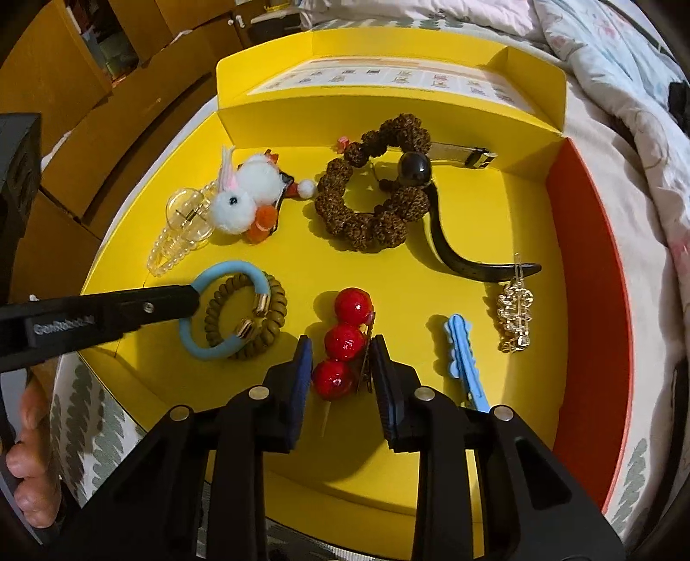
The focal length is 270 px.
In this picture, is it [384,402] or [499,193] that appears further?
[499,193]

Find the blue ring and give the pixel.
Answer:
(233, 268)

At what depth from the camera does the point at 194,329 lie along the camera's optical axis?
0.513 ft

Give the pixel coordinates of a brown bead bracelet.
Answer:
[367, 216]

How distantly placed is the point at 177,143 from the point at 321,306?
34.9cm

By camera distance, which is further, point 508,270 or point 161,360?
point 161,360

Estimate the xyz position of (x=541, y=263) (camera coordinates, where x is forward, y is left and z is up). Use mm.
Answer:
(138, -131, 9)

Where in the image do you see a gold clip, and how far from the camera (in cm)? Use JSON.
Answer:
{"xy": [515, 311], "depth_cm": 11.9}

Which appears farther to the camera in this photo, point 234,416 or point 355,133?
point 355,133

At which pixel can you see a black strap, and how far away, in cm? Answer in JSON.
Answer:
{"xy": [449, 255], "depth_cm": 13.3}

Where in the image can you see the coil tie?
(268, 319)

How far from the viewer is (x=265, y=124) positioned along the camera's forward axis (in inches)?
8.72

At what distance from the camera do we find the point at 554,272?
134mm

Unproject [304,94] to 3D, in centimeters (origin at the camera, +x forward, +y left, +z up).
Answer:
(18.8, 3.1, 15.6)

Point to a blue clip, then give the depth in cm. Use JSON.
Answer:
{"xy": [459, 350], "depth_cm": 11.4}

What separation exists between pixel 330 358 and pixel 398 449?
6.0 centimetres

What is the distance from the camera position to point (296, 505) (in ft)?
0.263

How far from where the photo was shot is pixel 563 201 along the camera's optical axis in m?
0.139

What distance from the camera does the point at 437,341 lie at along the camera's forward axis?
0.420 ft

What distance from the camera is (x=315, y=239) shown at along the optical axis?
0.172m

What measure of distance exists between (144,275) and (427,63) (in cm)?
39.7

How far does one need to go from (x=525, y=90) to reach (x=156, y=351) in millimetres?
433

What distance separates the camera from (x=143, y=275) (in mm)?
188
